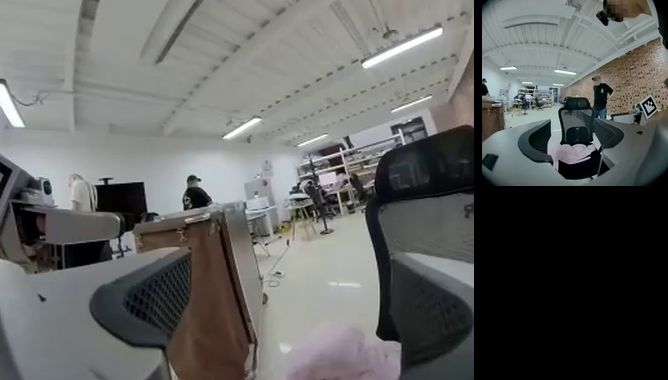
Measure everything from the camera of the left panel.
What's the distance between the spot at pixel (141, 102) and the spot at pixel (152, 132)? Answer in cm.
Just about 114.9 centimeters.
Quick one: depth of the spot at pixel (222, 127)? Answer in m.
That's 4.775 meters.
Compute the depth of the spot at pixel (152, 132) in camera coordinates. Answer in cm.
Somewhere near 421.7 centimeters.
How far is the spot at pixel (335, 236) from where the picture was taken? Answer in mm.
Around 3451 millimeters.
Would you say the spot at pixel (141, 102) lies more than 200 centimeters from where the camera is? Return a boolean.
true
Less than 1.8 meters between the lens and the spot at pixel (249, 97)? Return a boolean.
false
